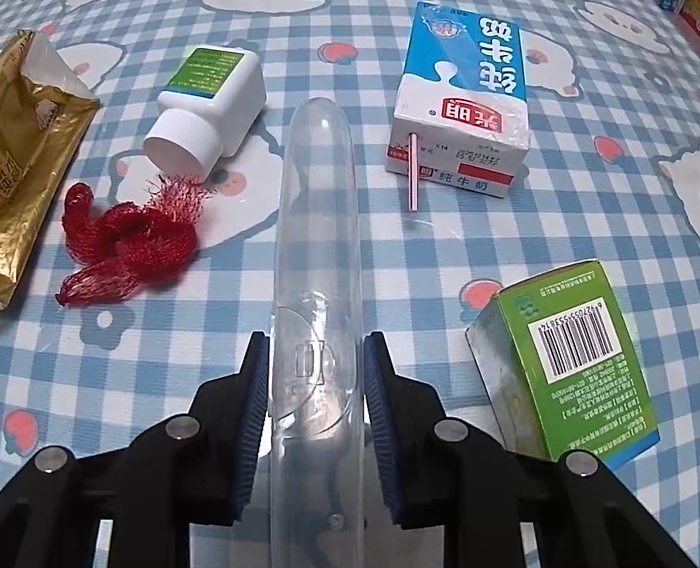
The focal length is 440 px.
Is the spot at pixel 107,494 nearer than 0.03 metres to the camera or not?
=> No.
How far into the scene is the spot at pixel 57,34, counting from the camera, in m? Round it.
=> 0.28
